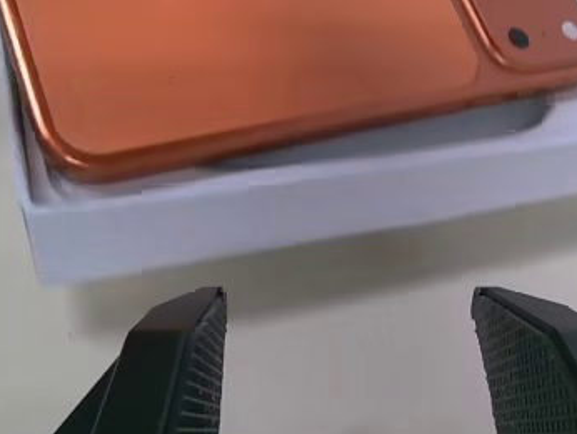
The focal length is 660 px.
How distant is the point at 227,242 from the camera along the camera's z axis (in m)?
0.146

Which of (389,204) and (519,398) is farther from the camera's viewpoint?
(389,204)

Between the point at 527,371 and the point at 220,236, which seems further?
the point at 220,236

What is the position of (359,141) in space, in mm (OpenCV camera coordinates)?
(17, -18, 158)

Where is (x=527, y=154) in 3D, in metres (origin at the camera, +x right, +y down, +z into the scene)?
(0.062, -0.016, 0.170)

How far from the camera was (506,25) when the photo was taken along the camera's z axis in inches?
6.88

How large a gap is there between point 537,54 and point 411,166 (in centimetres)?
5.2

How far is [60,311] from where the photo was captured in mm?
152

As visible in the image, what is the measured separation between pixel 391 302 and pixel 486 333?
0.067 m

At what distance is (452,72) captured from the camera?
0.164 metres

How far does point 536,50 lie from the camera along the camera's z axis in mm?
174

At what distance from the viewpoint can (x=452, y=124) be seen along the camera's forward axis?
17.4 cm

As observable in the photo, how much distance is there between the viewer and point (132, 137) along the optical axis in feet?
0.438

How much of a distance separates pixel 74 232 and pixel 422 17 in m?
0.101

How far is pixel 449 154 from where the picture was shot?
15.8cm

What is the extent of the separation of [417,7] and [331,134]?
0.047m

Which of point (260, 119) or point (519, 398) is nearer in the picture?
point (519, 398)

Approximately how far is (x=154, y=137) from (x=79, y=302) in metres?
0.047

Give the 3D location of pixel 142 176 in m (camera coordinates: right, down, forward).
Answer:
(-0.030, -0.008, 0.136)

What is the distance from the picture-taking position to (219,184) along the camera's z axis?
0.137 m
